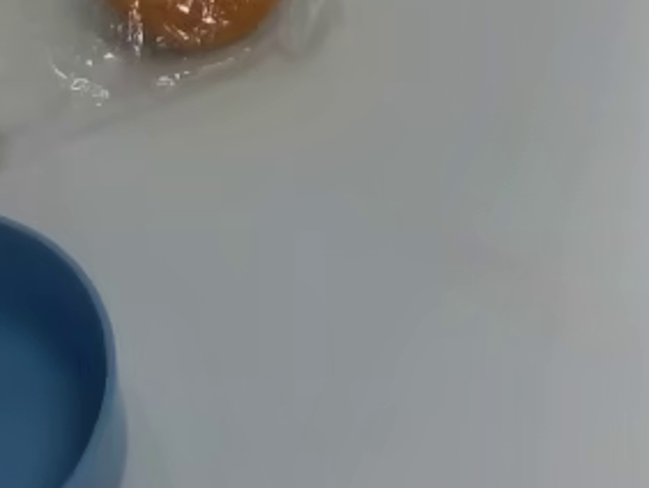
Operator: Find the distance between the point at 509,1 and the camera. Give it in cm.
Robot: 49.1
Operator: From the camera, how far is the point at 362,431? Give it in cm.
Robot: 39.5
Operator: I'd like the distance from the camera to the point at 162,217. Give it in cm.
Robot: 44.0
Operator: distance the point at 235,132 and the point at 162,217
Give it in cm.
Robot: 4.0
